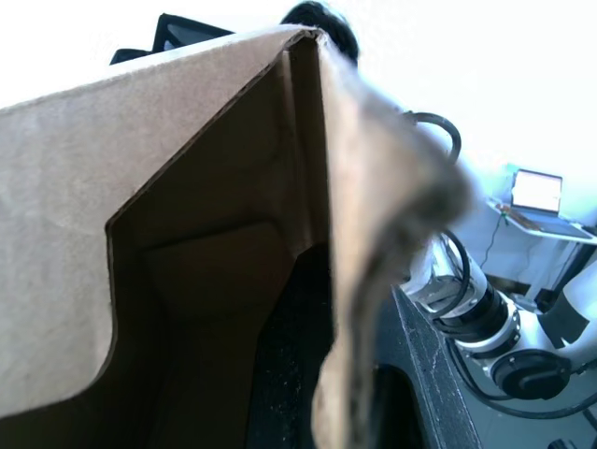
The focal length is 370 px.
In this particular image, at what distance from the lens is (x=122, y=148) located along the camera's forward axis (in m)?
0.06

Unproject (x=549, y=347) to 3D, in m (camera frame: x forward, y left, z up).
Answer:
(0.334, -0.231, -0.113)

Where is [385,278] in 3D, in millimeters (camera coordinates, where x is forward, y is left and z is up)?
(70, -16, -10)

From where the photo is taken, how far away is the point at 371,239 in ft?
0.23

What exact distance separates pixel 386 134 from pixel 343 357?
0.148ft

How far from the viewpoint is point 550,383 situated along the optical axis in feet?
1.07

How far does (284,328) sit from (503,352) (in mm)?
334

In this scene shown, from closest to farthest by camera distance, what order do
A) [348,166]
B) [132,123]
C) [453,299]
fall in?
1. [132,123]
2. [348,166]
3. [453,299]

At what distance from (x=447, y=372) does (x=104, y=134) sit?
0.246ft

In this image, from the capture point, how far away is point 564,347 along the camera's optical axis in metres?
0.33

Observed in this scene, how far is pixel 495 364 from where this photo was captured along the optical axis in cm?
33.1

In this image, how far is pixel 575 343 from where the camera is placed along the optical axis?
0.33 metres

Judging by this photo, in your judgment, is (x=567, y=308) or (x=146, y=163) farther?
(x=567, y=308)

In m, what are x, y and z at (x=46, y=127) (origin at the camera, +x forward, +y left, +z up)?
(0.056, 0.038, 0.015)

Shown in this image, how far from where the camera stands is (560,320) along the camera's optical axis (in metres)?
0.34

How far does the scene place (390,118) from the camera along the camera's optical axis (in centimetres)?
8.0

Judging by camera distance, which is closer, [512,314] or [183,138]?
[183,138]

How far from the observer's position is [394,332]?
6.8 cm

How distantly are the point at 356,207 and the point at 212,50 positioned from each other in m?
0.04

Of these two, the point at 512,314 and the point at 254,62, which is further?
the point at 512,314

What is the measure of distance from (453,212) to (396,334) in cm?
2.6

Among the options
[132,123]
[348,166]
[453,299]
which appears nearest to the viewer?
[132,123]
